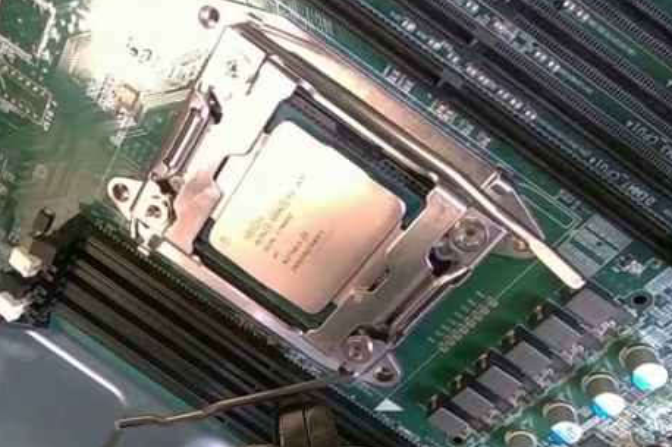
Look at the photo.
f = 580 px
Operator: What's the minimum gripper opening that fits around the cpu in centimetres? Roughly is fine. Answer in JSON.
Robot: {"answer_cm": 4}
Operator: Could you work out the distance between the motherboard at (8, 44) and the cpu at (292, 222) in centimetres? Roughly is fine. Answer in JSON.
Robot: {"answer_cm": 9}
